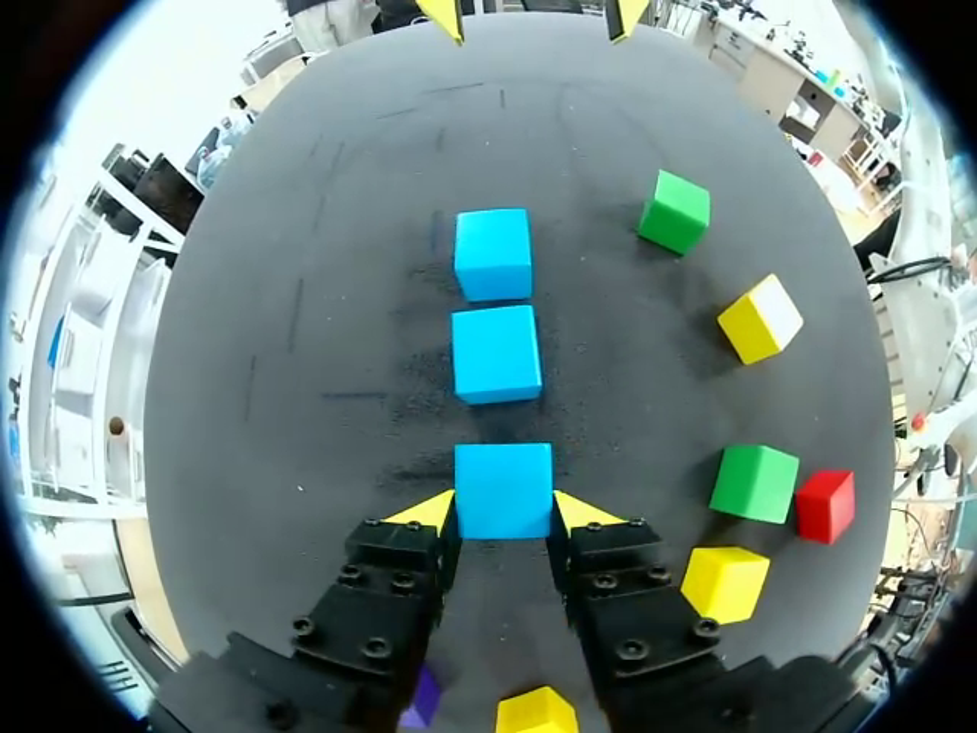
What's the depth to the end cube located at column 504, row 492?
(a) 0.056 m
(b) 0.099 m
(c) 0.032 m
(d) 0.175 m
(b)
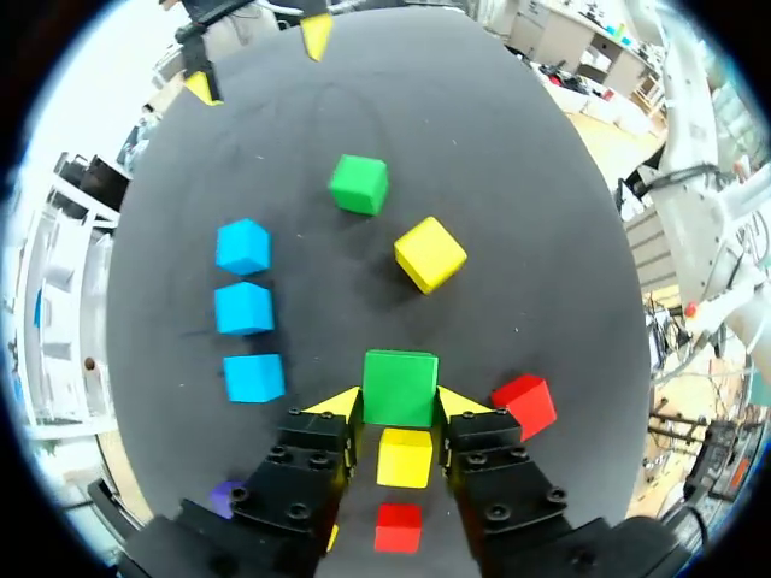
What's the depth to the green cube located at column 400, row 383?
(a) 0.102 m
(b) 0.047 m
(a)
